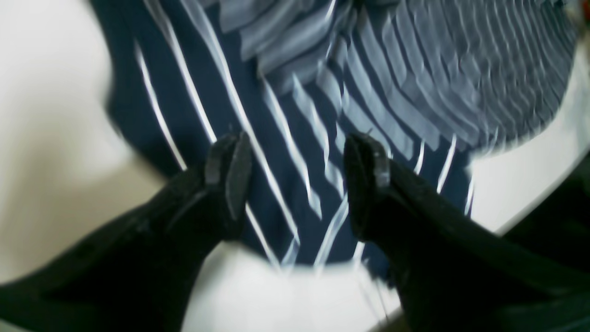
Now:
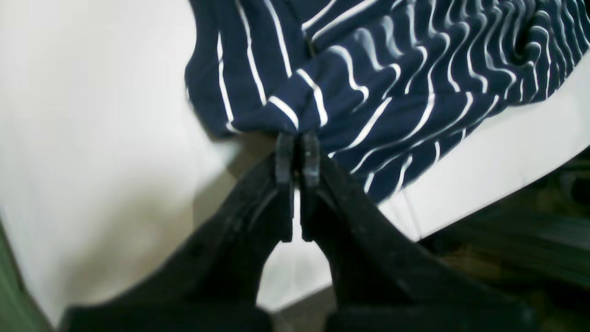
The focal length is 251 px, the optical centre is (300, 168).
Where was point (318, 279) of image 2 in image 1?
out of view
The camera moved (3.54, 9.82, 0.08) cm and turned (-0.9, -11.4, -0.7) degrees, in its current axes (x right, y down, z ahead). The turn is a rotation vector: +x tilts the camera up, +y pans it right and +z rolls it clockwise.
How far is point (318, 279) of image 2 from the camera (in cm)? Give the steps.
Same point in image 1: out of view, so can't triangulate
Depth by eye: about 21.1 cm
